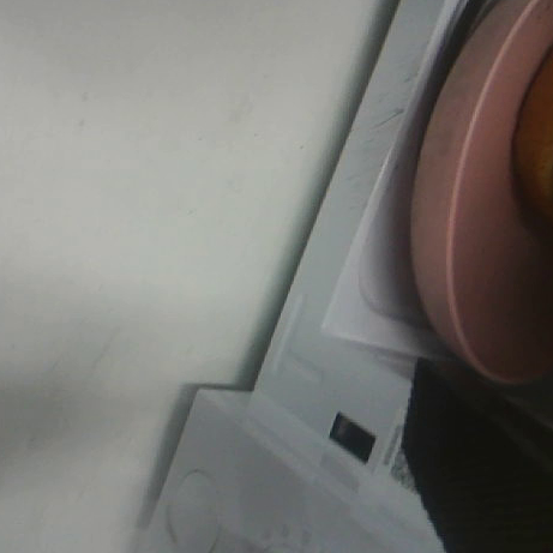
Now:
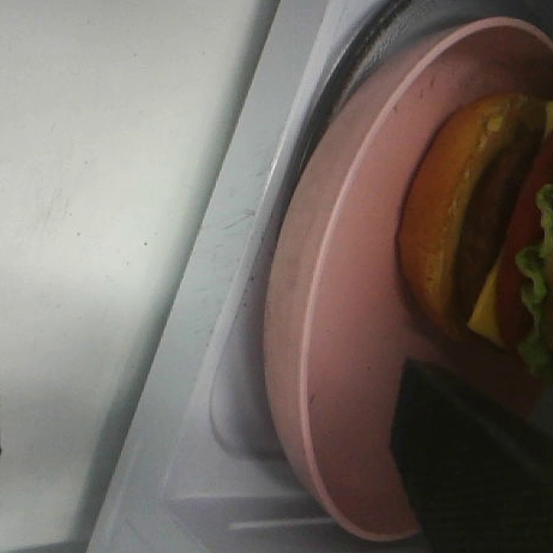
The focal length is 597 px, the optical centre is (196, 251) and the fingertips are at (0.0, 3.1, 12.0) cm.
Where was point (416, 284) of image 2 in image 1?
[531, 171]
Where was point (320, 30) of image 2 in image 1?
out of view
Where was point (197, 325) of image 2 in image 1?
[351, 203]
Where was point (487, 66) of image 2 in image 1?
out of view
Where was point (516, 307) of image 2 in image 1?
out of view
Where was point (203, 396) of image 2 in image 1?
[355, 258]
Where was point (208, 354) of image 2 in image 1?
[361, 223]
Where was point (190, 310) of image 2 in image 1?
[343, 193]
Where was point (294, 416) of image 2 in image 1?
[438, 261]
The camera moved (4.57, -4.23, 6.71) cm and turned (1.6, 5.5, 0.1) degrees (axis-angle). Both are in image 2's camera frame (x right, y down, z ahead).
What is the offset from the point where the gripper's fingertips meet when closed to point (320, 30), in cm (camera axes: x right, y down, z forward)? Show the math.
Same point in image 1: out of view, so can't triangulate
Depth ≈ 21.4 cm
Right of the camera = (x - centre x) * depth / focal length = (320 - 196) * 21.4 / 597 = 4.4 cm
Down from the camera = (y - centre y) * depth / focal length = (30 - 251) * 21.4 / 597 = -7.9 cm
Offset = (right, down, depth) - fingertips = (4.4, -7.9, 21.4) - (0.0, 3.1, 12.0) = (4.4, -11.0, 9.4) cm
If I closed now, would that point be between the fingertips? no
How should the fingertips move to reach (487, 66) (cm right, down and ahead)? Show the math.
Same point in image 1: out of view, so can't triangulate
Depth ≈ 25.7 cm
Right of the camera = (x - centre x) * depth / focal length = (487 - 196) * 25.7 / 597 = 12.5 cm
Down from the camera = (y - centre y) * depth / focal length = (66 - 251) * 25.7 / 597 = -8.0 cm
Offset = (right, down, depth) - fingertips = (12.5, -8.0, 25.7) - (0.0, 3.1, 12.0) = (12.5, -11.1, 13.7) cm
If I closed now, would that point be between the fingertips? no
